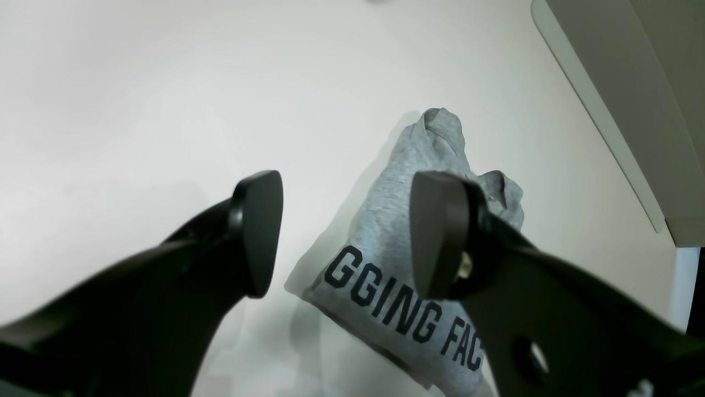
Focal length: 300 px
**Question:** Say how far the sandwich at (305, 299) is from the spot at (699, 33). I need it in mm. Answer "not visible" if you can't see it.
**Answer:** not visible

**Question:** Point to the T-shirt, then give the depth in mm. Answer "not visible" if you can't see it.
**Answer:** (396, 165), 266 millimetres

